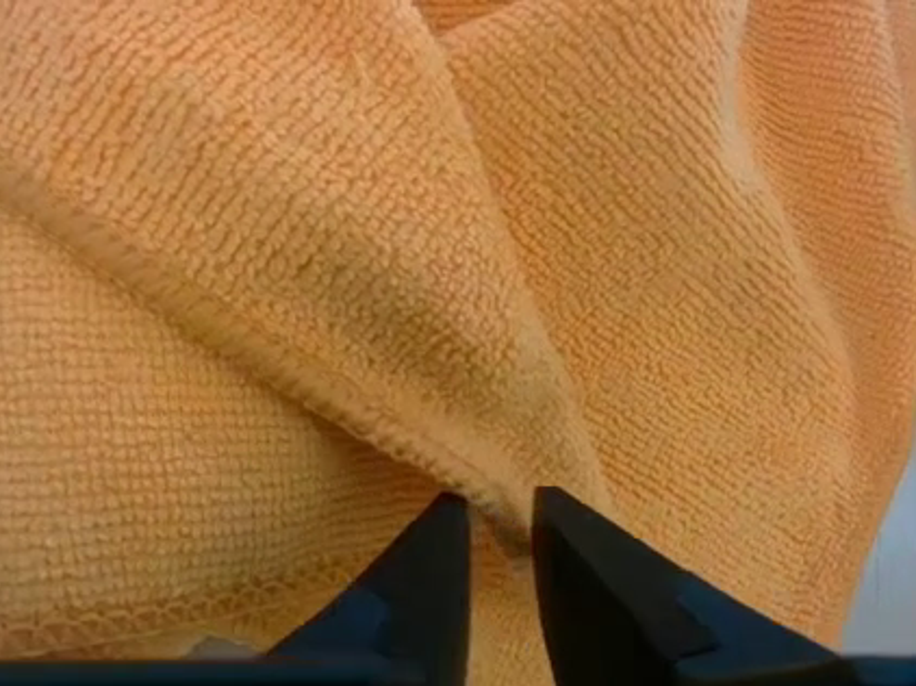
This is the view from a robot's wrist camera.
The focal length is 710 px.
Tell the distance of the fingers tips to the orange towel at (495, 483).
0.007 metres.

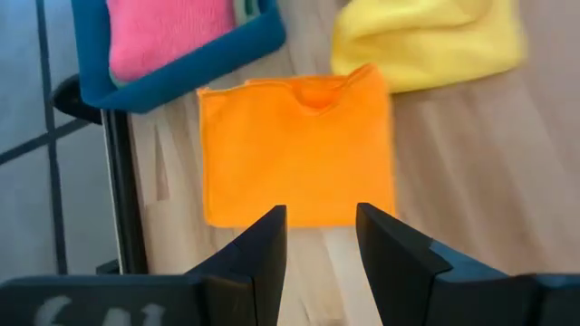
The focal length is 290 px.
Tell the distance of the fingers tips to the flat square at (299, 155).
0.191 metres.

